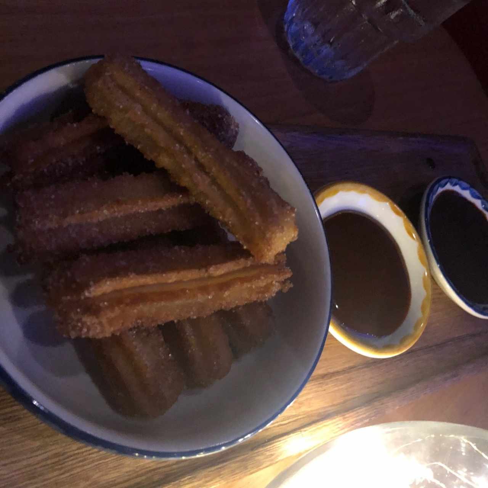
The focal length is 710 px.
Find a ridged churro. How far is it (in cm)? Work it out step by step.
Position in the image: (157, 287)
Edges: (48, 299), (289, 272)
Size in the image = sqrt((289 - 48)^2 + (299 - 272)^2) = 243 px
True size ≈ 9.0 cm
Depth = focal length * true size / size in the image = 710 * 9.0 / 243 = 26.3 cm
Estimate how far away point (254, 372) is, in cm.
30.2
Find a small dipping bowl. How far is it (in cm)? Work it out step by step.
Position in the image: (407, 252)
Edges: (363, 184), (402, 351)
Size in the image = sqrt((402 - 363)^2 + (351 - 184)^2) = 171 px
True size ≈ 9.0 cm
Depth = focal length * true size / size in the image = 710 * 9.0 / 171 = 37.4 cm
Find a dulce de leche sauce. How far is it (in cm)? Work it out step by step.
Position in the image: (366, 275)
Edges: (348, 211), (383, 335)
Size in the image = sqrt((383 - 348)^2 + (335 - 211)^2) = 129 px
True size ≈ 6.8 cm
Depth = focal length * true size / size in the image = 710 * 6.8 / 129 = 37.4 cm
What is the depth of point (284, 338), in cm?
31.1
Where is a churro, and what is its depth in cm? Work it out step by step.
Position in the image: (191, 156)
Edges: (93, 65), (288, 242)
Size in the image = sqrt((288 - 93)^2 + (242 - 65)^2) = 263 px
True size ≈ 10.1 cm
Depth = focal length * true size / size in the image = 710 * 10.1 / 263 = 27.3 cm
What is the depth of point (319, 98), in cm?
40.5
